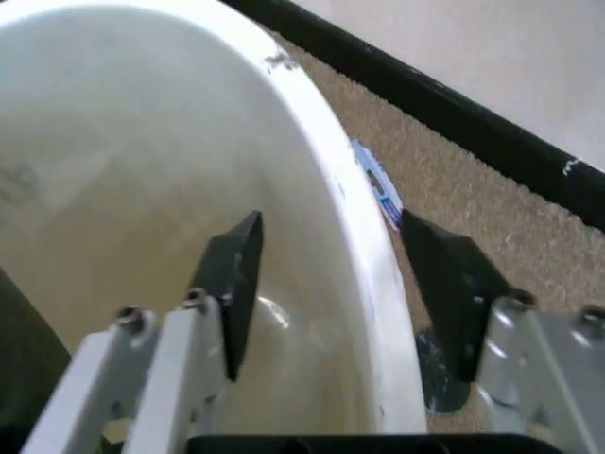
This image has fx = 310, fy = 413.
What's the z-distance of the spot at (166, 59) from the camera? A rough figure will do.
0.14 meters.
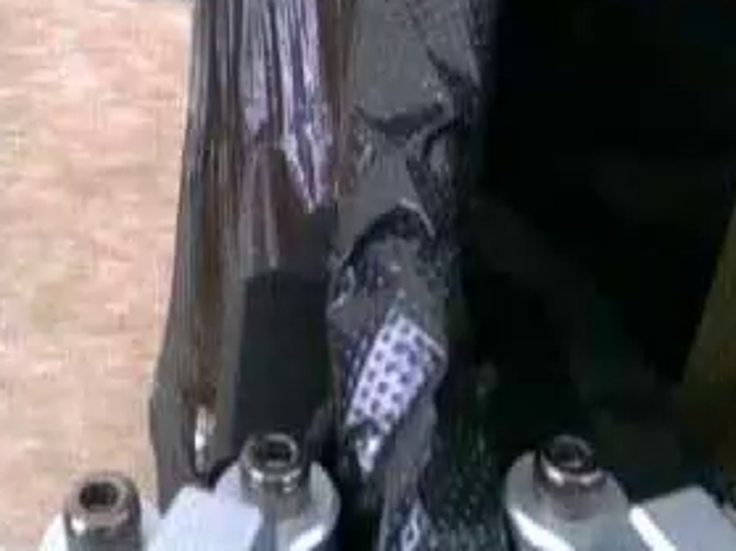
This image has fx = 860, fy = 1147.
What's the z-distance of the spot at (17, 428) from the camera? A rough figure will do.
0.33 meters.
